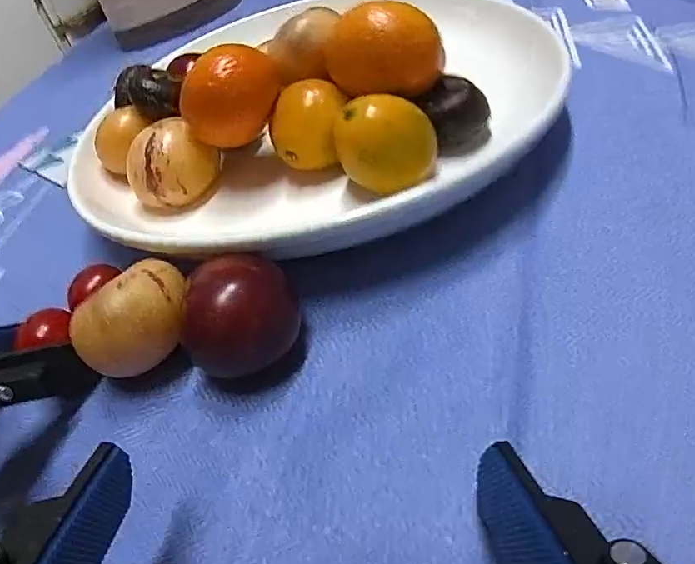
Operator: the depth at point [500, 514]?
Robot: 10.2 centimeters
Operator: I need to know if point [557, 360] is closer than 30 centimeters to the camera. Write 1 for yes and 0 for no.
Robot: 1
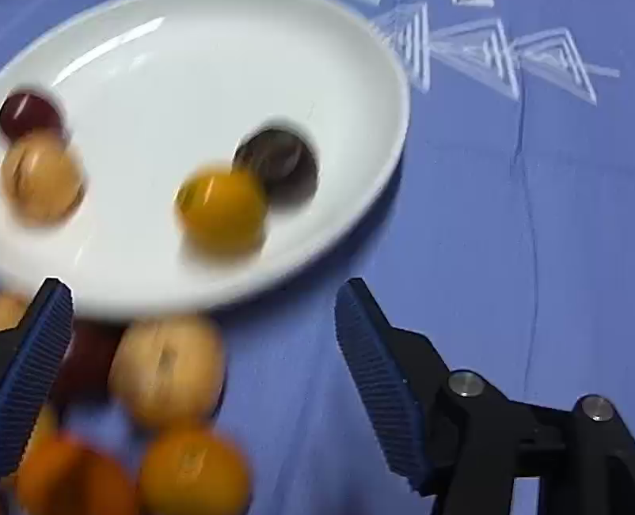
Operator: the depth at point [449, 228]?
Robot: 23.1 centimeters
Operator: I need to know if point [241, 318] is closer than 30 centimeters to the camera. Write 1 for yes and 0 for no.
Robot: 1
